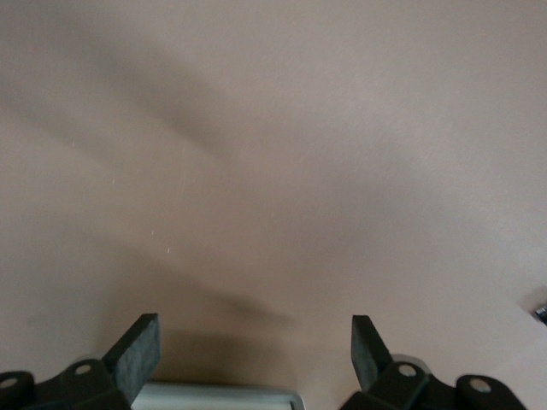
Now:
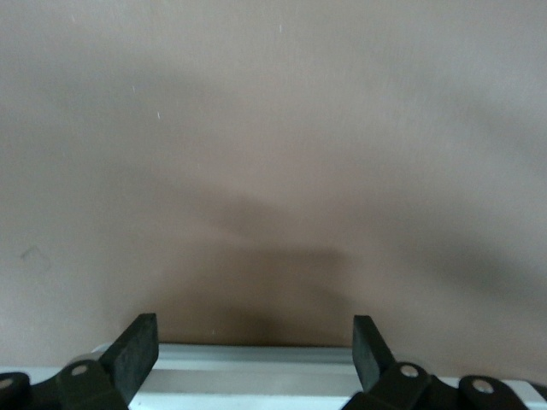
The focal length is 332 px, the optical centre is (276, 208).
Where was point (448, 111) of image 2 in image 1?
[368, 274]
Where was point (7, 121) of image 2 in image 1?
[37, 238]
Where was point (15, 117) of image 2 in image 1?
[46, 236]
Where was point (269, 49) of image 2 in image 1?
[261, 226]
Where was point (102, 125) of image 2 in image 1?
[121, 251]
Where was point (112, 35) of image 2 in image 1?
[143, 198]
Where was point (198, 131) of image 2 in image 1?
[196, 265]
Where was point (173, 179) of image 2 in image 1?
[170, 290]
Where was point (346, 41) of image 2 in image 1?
[314, 229]
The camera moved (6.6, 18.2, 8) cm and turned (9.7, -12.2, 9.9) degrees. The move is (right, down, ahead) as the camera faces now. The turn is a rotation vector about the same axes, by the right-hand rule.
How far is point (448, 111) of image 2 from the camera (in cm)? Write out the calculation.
In image 1: (368, 274)
Lens distortion: small
Corrected for the turn = (368, 274) rotated by (-9.7, 12.2, -9.9) degrees = (474, 318)
Parallax in y = 318 - 111 = 207 px
Pixels from centre = 318 - 208 = 110 px
Depth = (focal length · move down - pixels from centre · move ahead) / parallax = (332 · 18.2 - 110 · 8) / 207 = (6042.4 - 880) / 207 = 5162.4 / 207 = 24.9 cm
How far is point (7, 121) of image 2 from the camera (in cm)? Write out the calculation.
In image 1: (37, 238)
Lens distortion: small
Corrected for the turn = (37, 238) rotated by (-9.7, 12.2, -9.9) degrees = (137, 321)
Parallax in y = 321 - 121 = 200 px
Pixels from centre = 321 - 208 = 113 px
Depth = (focal length · move down - pixels from centre · move ahead) / parallax = (332 · 18.2 - 113 · 8) / 200 = (6042.4 - 904) / 200 = 5138.4 / 200 = 25.7 cm
